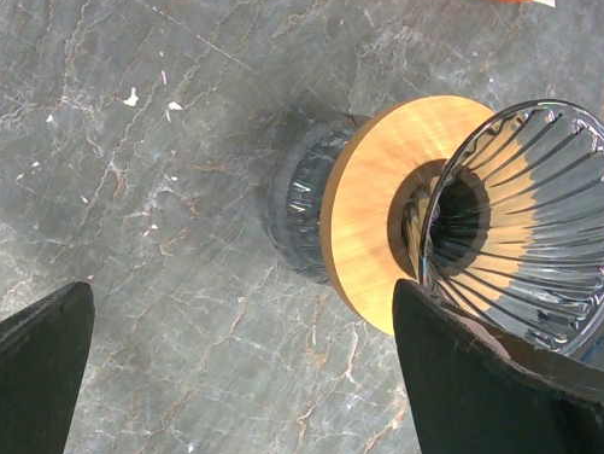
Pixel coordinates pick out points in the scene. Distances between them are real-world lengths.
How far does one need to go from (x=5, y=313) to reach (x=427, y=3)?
334 mm

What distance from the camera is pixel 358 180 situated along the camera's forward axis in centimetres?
23.8

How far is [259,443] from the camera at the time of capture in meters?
0.362

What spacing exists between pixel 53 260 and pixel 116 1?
0.149 metres

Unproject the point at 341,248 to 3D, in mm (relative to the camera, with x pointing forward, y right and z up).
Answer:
(240, 17, -10)

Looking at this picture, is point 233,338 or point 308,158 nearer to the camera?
point 308,158

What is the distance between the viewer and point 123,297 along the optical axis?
0.305 m

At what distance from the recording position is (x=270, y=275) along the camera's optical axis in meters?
0.345

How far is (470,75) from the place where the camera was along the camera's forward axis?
1.276 feet

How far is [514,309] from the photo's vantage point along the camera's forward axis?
25.4 cm

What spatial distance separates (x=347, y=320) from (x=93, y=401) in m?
0.179

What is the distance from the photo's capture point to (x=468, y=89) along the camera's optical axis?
39.0 cm

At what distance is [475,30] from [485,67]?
0.027 metres

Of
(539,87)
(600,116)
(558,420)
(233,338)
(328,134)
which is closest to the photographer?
(558,420)

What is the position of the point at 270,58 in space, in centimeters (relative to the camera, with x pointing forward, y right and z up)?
(32.2, -2.0, 10.4)

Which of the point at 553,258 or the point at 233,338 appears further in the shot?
the point at 233,338

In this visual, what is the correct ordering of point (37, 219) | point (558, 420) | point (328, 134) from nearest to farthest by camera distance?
point (558, 420)
point (37, 219)
point (328, 134)

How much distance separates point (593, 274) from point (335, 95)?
183 millimetres

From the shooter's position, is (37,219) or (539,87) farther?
(539,87)

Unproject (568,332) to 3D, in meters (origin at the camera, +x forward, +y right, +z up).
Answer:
(0.235, 0.113, -0.045)

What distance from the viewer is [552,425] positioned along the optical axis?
0.244 feet

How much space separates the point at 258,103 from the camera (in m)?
0.324

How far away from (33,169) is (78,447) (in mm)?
172
